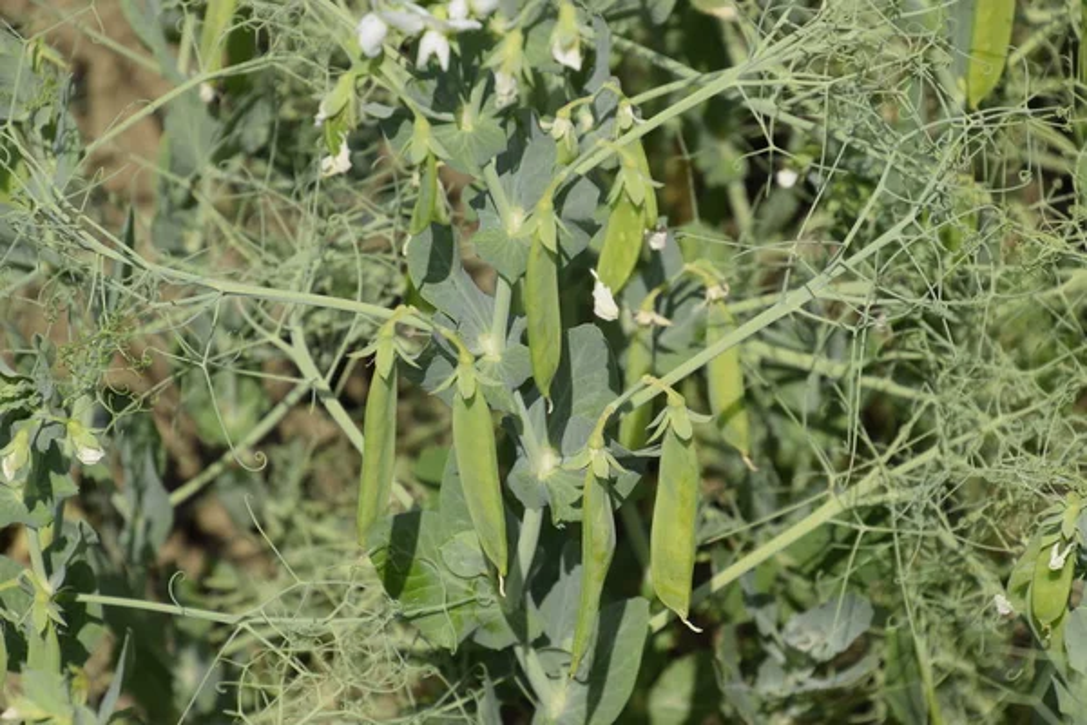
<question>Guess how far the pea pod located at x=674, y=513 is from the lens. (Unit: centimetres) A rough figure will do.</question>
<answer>Around 68 centimetres.</answer>
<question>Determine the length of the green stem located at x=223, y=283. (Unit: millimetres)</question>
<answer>It's about 115 millimetres long.</answer>
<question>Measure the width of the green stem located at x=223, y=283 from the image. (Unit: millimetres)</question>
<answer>3 millimetres, roughly.</answer>
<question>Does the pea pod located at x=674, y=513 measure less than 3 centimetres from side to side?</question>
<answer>Yes</answer>
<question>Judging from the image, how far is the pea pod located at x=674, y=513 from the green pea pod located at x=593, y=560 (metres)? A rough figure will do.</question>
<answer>Roughly 0.03 metres.</answer>
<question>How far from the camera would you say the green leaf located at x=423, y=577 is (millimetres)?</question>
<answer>I'd say 738 millimetres.</answer>
